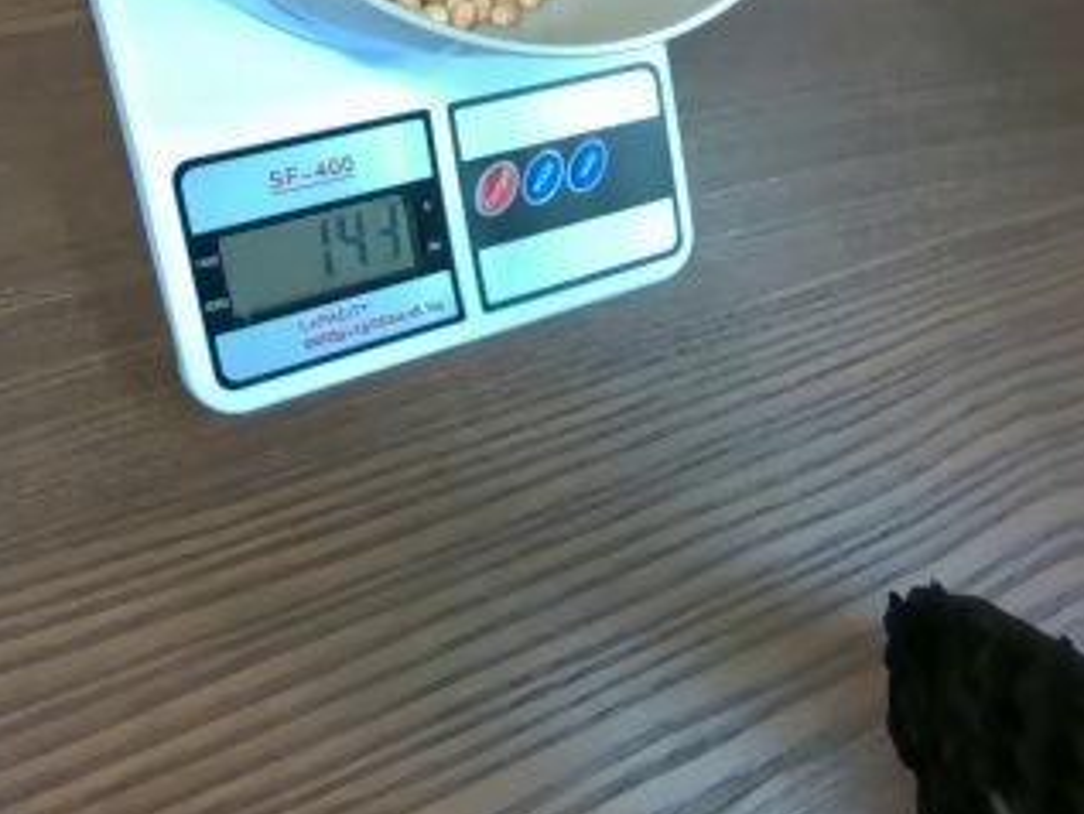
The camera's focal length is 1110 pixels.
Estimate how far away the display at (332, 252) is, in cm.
27.8
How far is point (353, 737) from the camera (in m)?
0.287
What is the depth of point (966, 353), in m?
0.383
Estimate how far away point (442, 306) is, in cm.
28.6
